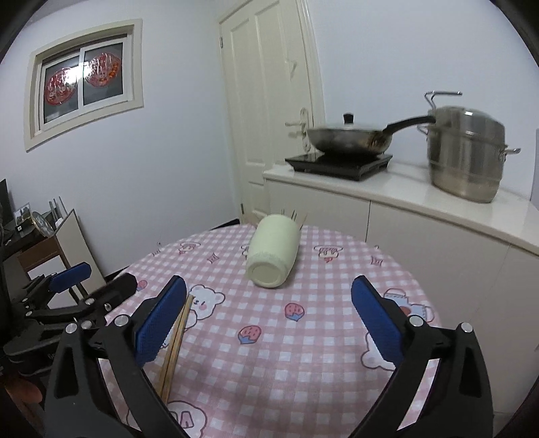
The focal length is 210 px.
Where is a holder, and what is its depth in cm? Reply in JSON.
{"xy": [274, 256], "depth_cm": 27.3}
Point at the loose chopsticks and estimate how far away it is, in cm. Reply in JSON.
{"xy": [173, 350], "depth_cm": 19.8}
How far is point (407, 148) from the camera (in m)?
0.701
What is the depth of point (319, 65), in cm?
82.6
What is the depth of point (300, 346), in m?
0.201
